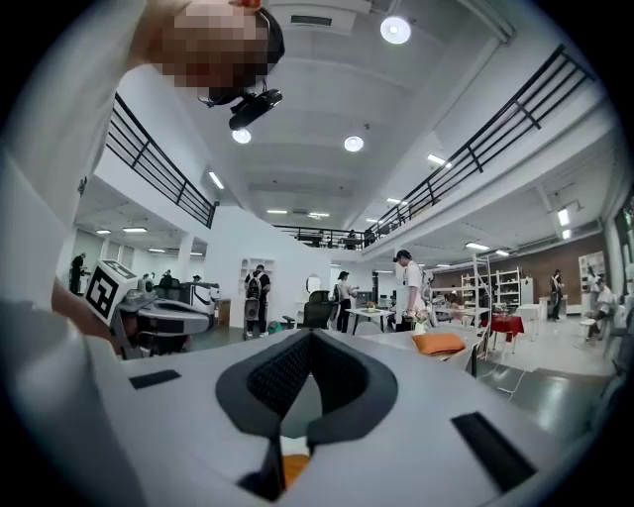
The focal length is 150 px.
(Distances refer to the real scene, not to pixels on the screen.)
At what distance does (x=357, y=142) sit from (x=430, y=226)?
278.3 cm

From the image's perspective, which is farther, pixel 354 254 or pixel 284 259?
pixel 354 254

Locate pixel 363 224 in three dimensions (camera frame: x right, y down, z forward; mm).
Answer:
(3036, -1935, 8915)

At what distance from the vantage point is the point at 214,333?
2.75m

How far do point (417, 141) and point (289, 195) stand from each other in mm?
5932

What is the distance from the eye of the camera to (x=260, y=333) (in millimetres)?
3154

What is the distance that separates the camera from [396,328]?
3.27 metres

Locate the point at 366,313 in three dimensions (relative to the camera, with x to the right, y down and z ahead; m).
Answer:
(0.933, 1.042, 2.509)

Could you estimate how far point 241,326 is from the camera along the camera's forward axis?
3.45m

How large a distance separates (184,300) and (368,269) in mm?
6983

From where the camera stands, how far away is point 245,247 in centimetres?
421.3

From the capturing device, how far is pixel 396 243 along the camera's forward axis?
3872mm

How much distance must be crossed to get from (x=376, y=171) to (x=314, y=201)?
3.64 m

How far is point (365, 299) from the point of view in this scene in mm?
6681

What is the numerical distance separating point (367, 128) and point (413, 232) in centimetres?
344.8

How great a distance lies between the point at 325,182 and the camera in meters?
6.34

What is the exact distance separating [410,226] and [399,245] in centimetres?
70.0

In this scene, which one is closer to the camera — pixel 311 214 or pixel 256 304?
pixel 256 304

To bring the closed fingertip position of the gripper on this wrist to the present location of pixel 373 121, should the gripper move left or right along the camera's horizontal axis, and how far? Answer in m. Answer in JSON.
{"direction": "right", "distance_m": 1.813}

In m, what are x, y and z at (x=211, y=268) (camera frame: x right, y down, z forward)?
(-3.065, 0.400, 3.963)

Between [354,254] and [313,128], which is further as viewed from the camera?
[354,254]

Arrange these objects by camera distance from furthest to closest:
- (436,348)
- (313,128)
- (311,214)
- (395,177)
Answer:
1. (311,214)
2. (395,177)
3. (313,128)
4. (436,348)

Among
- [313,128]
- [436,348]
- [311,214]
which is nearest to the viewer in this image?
[436,348]

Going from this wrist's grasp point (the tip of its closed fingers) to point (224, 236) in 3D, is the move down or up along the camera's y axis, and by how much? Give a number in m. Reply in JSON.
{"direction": "up", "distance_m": 0.649}

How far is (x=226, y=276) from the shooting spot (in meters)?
3.97

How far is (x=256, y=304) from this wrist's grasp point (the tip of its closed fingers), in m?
3.34

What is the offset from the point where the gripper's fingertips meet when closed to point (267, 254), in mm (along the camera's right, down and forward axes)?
(-1342, -67, 4163)
